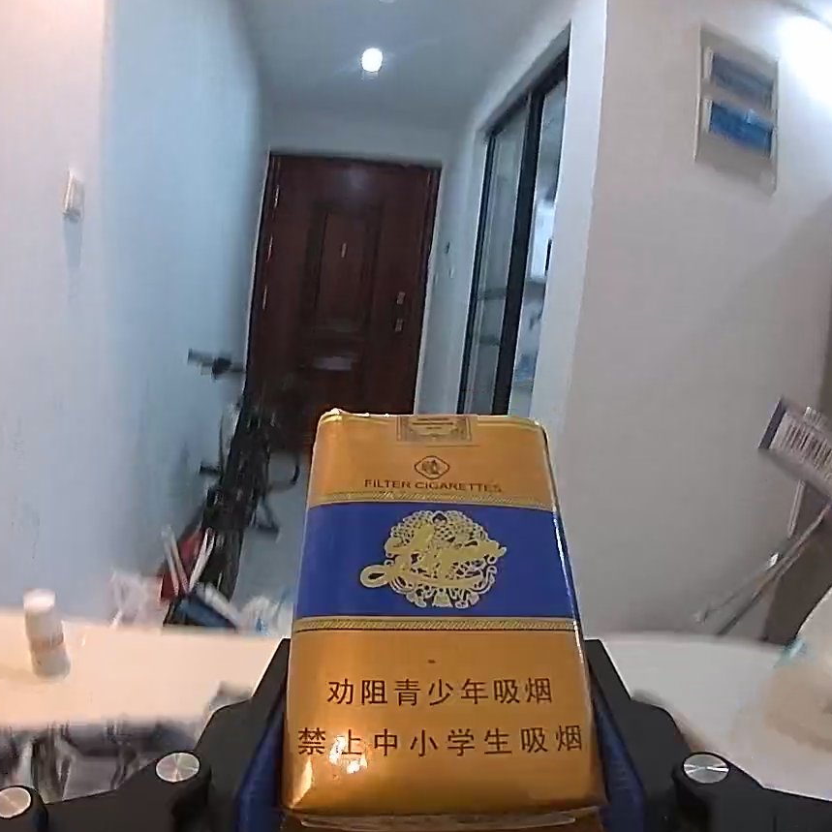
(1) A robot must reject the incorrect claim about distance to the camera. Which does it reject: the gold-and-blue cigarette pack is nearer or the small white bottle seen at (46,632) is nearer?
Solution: the small white bottle is nearer
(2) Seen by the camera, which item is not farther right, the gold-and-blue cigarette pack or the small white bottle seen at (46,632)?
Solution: the small white bottle
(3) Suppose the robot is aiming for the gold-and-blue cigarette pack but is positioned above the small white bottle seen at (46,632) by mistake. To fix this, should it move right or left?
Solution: right
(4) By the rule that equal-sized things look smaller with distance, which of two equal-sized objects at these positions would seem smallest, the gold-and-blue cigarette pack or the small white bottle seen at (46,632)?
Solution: the small white bottle
